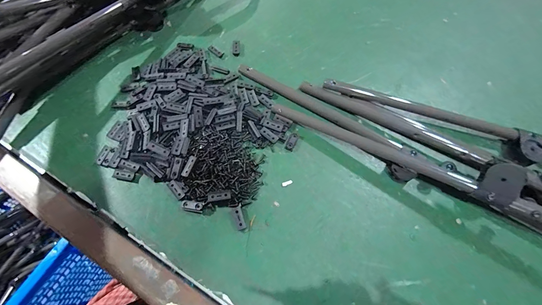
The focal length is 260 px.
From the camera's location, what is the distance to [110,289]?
0.496 m

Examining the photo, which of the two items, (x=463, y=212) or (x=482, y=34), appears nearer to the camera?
(x=463, y=212)

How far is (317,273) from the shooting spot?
370mm

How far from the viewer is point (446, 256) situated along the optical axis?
15.57 inches

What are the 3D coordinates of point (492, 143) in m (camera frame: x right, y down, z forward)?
(0.383, -0.016, 0.478)

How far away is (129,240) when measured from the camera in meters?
0.381

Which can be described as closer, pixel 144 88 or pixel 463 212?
pixel 463 212

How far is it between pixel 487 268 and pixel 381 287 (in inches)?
6.13

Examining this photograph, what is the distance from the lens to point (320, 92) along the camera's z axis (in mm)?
495

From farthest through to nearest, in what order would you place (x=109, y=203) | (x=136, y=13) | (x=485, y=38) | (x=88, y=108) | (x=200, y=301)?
(x=485, y=38) → (x=136, y=13) → (x=88, y=108) → (x=109, y=203) → (x=200, y=301)

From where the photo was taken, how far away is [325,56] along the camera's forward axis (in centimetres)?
55.6

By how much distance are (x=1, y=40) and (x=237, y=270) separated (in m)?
0.580

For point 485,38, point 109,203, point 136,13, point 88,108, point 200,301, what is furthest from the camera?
point 485,38

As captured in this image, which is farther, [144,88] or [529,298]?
[144,88]

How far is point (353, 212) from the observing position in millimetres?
417

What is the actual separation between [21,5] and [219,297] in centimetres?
59.6

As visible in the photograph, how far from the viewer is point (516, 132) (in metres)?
0.450

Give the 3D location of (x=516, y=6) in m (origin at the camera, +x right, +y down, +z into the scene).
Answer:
(0.558, -0.332, 0.635)

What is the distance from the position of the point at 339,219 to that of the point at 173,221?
255 mm

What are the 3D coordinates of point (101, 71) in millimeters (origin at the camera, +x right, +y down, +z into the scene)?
(-349, -167, 521)

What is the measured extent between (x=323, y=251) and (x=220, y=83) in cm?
34.6

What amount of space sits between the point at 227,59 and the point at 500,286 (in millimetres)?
575

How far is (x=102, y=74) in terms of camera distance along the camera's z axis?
51.7 cm
